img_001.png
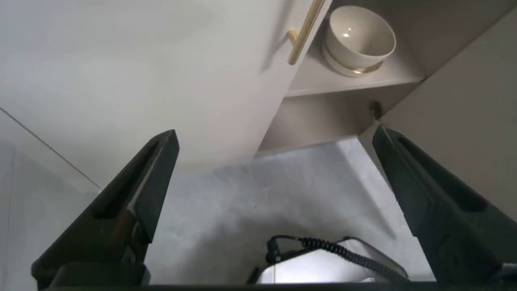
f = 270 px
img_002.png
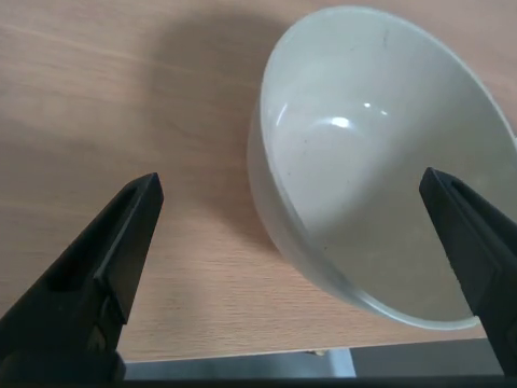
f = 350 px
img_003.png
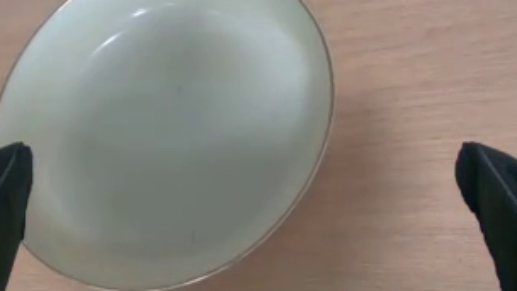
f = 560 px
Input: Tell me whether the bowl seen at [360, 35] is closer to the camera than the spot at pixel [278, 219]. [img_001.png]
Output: Yes
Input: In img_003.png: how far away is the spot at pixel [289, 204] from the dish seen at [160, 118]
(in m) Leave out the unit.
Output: 0.084
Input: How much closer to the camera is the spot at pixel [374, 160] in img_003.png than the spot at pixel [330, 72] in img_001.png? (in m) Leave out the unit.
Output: 0.341
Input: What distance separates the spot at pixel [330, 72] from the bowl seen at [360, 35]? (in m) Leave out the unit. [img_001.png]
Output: 0.128
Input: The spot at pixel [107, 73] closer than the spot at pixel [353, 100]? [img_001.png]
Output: Yes
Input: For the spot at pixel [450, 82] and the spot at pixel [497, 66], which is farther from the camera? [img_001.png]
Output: spot at pixel [450, 82]
